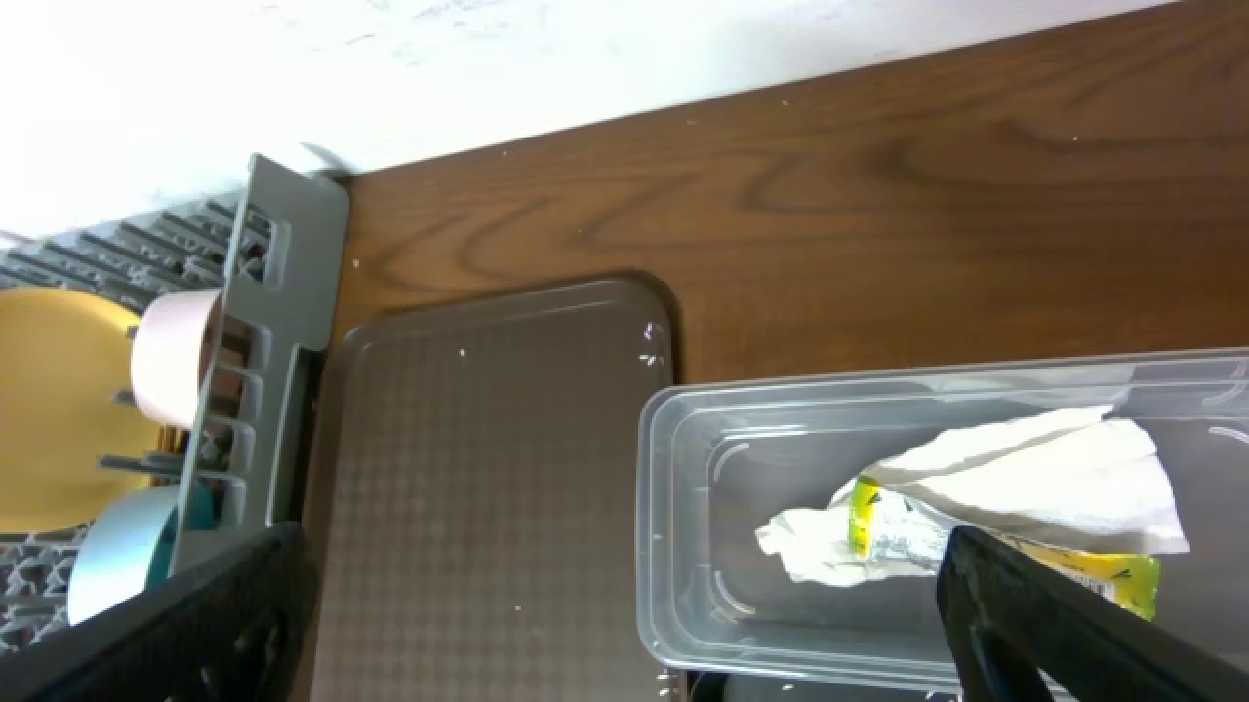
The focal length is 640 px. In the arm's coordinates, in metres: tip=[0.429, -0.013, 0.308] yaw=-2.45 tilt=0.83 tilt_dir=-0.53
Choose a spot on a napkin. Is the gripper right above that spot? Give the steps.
Napkin: pixel (1054, 478)
Where the gripper would land: (804, 575)
Gap right in the image ≈ 0.128 m
Gap up in the image ≈ 0.046 m
Image right, in the arm's axes = (cos(yaw), sin(yaw)) = (cos(-2.45), sin(-2.45)) = (-0.770, -0.638)
Image up, in the arm's axes = (-sin(yaw), cos(yaw)) = (0.638, -0.770)
Move = gap right * image right + gap up * image up = 0.128 * (-0.770, -0.638) + 0.046 * (0.638, -0.770) = (-0.069, -0.117) m
Target = tip + move = (0.429, -0.013) + (-0.069, -0.117) = (0.360, -0.130) m
Distance to move = sqrt((-0.069)^2 + (-0.117)^2) = 0.136 m
Lined up (within 0.02 m)? 0.136 >= 0.02, so no
